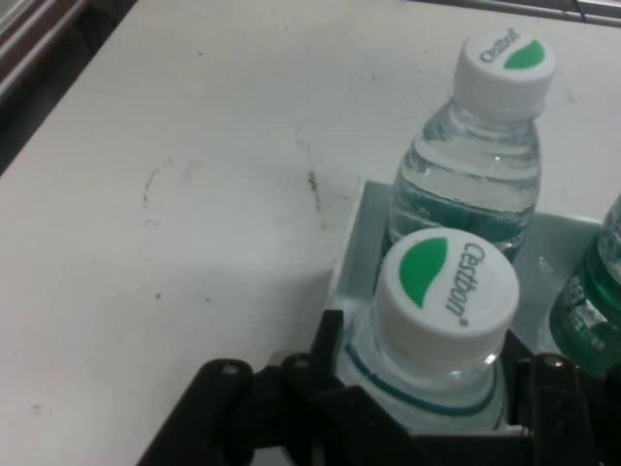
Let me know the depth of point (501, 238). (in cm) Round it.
24 centimeters.
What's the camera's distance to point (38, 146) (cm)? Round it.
45 centimeters.
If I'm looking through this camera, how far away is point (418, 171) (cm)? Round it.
23 centimeters.
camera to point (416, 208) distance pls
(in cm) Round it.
24 centimeters.
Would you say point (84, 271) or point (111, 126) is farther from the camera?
Point (111, 126).
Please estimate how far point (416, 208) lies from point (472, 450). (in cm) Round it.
14 centimeters.
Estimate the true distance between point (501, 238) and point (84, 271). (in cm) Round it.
26 centimeters.
